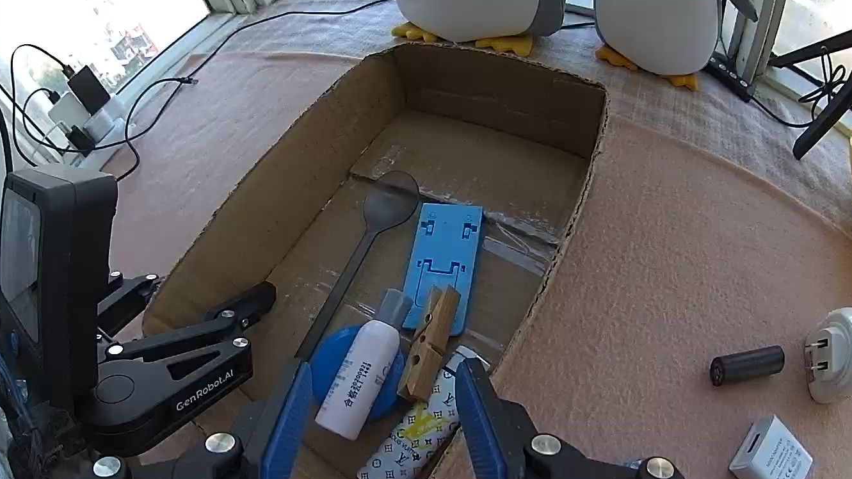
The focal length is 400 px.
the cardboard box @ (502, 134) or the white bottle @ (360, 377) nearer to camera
The white bottle is nearer.
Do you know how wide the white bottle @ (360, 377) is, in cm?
About 2.0 centimetres across.
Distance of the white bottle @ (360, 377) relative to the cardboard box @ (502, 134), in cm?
19.7 centimetres
